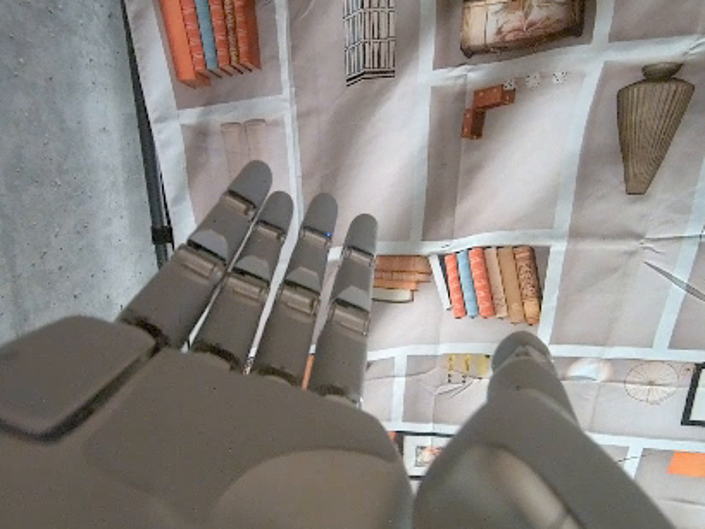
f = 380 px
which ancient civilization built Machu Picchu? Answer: Machu Picchu was built by the Inca, in the 15th century.
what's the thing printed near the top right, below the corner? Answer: It's a brown ribbed vase that tapers toward the bottom.
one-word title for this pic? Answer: Reaching
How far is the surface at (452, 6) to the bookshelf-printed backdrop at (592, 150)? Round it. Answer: ~24 cm.
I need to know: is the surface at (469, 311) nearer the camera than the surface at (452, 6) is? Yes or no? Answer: No.
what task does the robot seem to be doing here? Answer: No clear task is visible; the open hand is just held out and isn't gripping anything.
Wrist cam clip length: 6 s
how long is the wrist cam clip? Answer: The clip is 6 seconds long.
